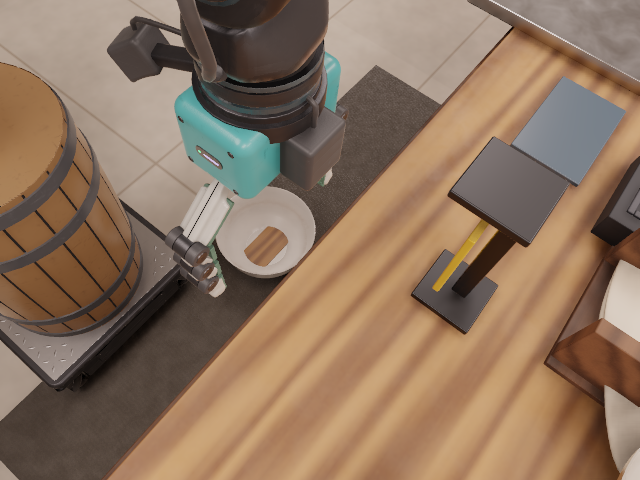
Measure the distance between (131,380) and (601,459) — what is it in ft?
3.963

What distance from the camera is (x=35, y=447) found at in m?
1.324

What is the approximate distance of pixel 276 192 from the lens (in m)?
1.605

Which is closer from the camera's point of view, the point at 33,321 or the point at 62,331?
the point at 33,321

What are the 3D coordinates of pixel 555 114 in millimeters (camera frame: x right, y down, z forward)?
(357, -190, 772)

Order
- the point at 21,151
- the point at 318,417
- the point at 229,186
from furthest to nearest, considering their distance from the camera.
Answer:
the point at 21,151, the point at 318,417, the point at 229,186

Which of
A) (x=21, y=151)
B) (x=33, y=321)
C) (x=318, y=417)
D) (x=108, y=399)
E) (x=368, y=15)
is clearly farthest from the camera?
(x=368, y=15)

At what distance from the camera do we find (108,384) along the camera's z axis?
4.621ft

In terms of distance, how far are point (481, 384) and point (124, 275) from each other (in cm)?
93.6

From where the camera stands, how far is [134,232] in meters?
1.402

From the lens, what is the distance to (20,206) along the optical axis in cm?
83.6

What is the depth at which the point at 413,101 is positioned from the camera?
1966 mm

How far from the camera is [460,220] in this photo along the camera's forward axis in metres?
0.683

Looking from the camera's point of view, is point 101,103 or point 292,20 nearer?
point 292,20

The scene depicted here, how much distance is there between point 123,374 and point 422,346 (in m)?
1.092

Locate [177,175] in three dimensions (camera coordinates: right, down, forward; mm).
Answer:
(-487, -221, 1740)

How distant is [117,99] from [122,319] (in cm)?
93.0

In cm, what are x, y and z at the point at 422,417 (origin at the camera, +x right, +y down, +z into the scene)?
(11.3, 19.6, 56.3)

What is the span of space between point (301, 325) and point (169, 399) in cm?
95.5

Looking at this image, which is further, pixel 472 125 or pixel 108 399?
pixel 108 399

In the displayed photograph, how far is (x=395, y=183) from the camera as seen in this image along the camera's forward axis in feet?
2.304

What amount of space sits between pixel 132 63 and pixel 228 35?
0.113 meters

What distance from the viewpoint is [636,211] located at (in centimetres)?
65.0
